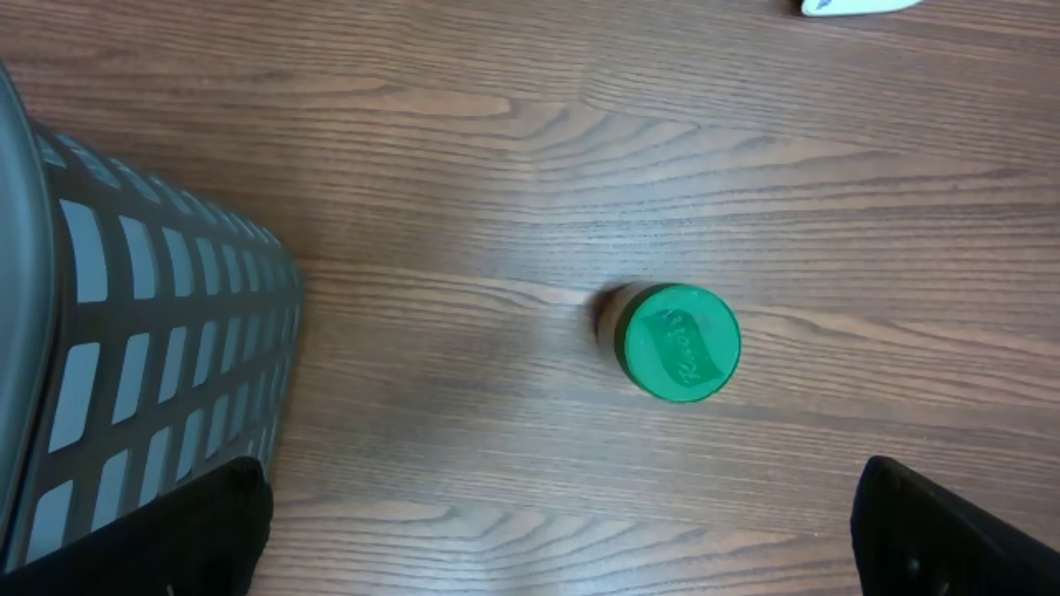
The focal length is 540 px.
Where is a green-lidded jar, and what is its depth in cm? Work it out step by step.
Location: (668, 330)
Endpoints: (669, 283), (669, 401)
Size in the image = 401 - 283 = 118 px
Real size ≈ 6.4 cm
Distance = focal length × real size / size in the image = 540 × 6.4 / 118 = 29.3 cm
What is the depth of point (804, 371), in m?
0.39
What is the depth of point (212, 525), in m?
0.08
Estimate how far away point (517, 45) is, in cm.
36.4
